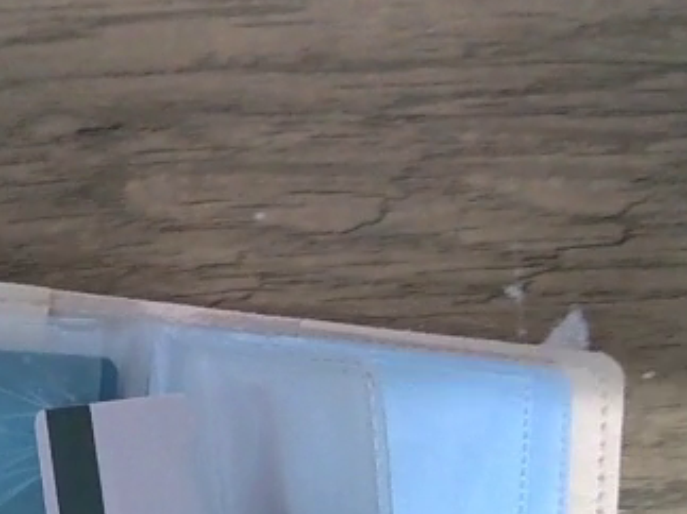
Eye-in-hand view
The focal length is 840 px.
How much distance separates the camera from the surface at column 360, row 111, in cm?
about 15.5cm
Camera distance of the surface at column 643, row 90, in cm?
about 16.6cm
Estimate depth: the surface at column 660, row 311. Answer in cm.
about 16.1cm
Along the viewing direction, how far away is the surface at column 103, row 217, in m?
about 0.145m
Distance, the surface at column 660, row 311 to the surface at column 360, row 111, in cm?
about 6.6cm
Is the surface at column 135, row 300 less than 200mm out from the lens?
yes
